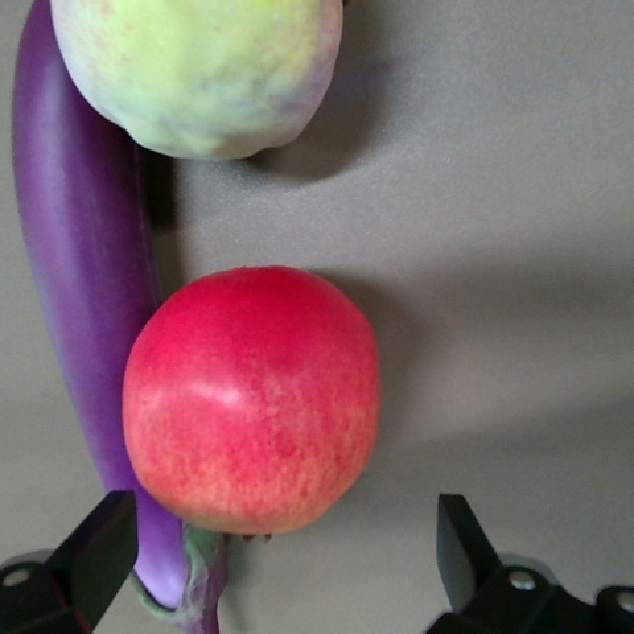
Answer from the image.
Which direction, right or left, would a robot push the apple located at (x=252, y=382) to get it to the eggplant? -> Left
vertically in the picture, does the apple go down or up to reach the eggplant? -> Up
